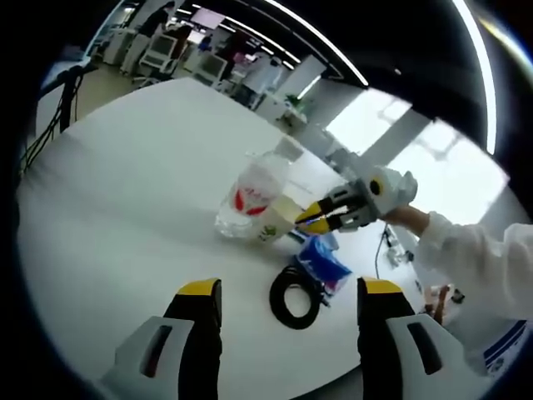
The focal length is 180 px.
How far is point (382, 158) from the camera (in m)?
2.748
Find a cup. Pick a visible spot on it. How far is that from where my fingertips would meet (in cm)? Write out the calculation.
Where the fingertips would meet: at (280, 274), depth ≈ 12.4 cm
Cup: at (275, 222), depth ≈ 27.4 cm
Forward = object depth - fingertip depth = 27.4 - 12.4 = 15.0 cm
Right of the fingertips ≈ -1.1 cm
Down from the fingertips ≈ -2.4 cm
Straight-line distance = sqrt(forward^2 + right^2 + down^2) = sqrt(15.0^2 + (-1.1)^2 + (-2.4)^2) = 15.2 cm
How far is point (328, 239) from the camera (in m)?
0.462
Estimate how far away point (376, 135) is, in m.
3.012
